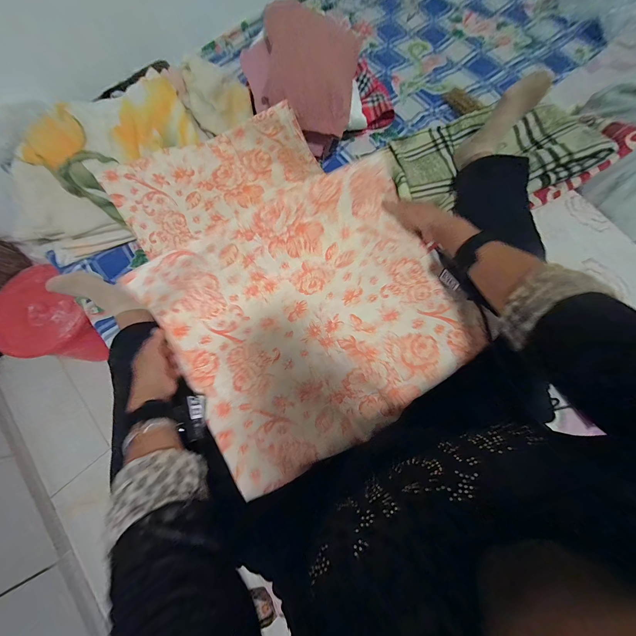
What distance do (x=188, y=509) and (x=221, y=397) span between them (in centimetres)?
17.4

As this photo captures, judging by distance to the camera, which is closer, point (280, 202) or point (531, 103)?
point (280, 202)

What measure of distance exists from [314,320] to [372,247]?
0.18 metres

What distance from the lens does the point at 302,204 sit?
480mm

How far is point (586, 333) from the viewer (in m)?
0.28

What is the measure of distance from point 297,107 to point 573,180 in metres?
0.62

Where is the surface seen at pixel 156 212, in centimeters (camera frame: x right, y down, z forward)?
(-37.6, -24.4, 63.8)

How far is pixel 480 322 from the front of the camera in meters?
0.44

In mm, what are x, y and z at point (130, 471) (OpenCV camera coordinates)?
(-198, 163, 290)

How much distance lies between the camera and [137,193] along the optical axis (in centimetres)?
61.6

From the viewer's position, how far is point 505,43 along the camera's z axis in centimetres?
85.9

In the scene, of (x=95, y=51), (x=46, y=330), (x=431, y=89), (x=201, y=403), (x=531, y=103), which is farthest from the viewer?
(x=95, y=51)

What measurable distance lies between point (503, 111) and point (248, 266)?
63.5 centimetres

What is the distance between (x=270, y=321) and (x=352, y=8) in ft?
3.84

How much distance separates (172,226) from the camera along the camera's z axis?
0.66 metres

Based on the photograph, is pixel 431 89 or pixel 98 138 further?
pixel 431 89

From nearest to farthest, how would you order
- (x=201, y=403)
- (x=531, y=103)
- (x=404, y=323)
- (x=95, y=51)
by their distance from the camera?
(x=201, y=403) → (x=404, y=323) → (x=531, y=103) → (x=95, y=51)

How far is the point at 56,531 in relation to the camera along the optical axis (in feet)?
2.95

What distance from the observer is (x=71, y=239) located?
2.197 feet

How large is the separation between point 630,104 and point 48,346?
1.66 m

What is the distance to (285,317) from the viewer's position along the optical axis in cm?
47.4

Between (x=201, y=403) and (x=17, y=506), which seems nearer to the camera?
(x=201, y=403)

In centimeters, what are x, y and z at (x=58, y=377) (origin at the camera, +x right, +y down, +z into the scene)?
(-102.9, 23.6, 108.7)
